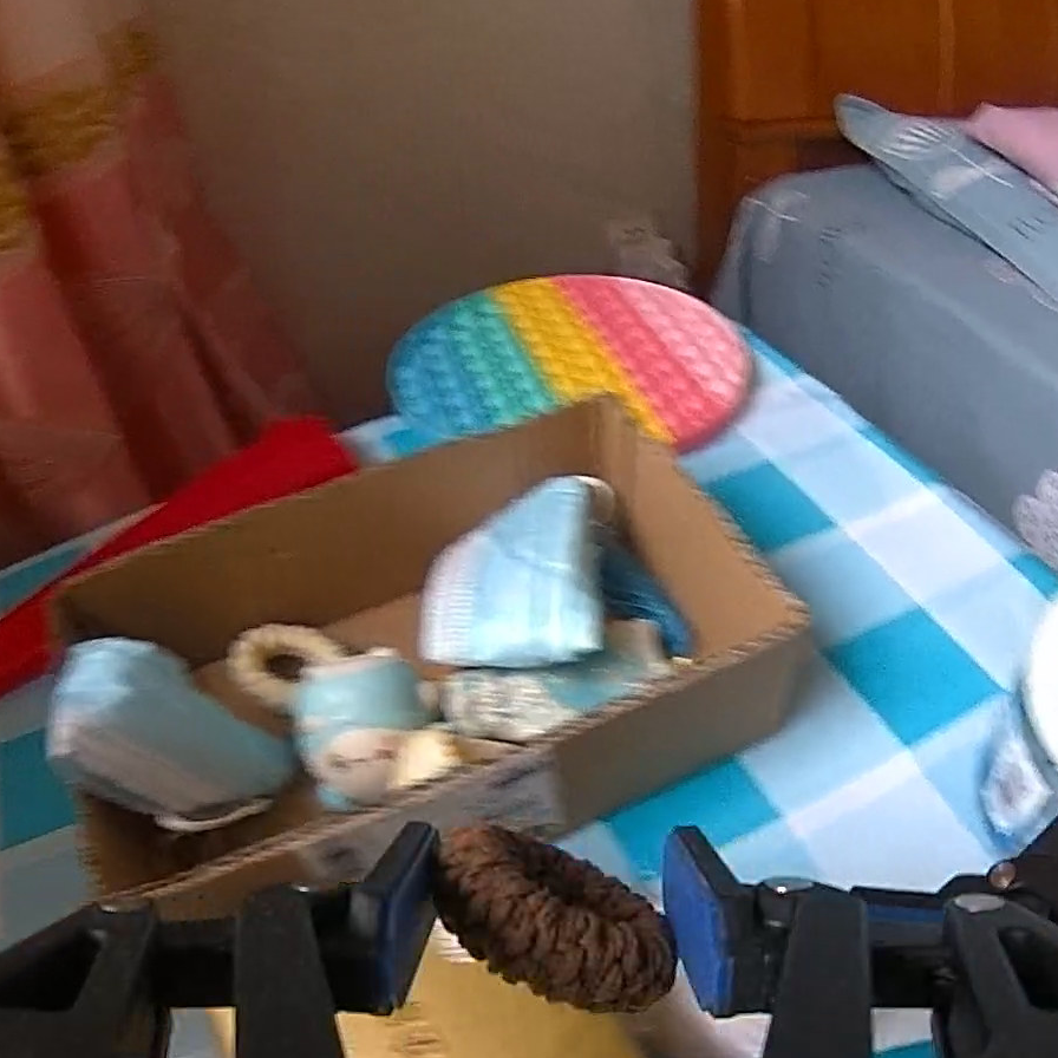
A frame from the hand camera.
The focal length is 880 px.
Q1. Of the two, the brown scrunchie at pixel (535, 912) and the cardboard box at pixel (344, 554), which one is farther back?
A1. cardboard box

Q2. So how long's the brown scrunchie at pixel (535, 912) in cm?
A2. 4.0

